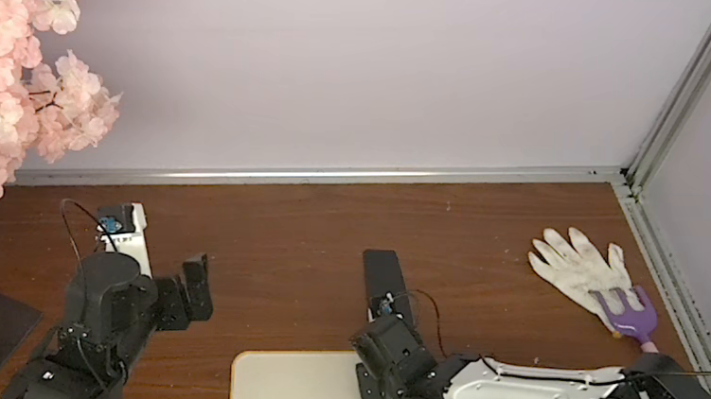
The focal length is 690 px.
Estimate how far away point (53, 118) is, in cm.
79.5
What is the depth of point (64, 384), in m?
0.579
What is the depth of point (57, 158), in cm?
78.9
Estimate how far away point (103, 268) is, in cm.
60.8
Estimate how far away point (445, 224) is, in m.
1.196
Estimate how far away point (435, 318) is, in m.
0.869
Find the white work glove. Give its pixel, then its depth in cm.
(568, 266), 110.3 cm
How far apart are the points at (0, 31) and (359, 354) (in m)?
0.500
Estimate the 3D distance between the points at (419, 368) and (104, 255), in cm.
36.3
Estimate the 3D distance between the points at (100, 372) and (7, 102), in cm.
27.6
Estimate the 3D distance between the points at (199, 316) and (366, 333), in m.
0.187
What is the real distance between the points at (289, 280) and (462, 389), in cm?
48.7
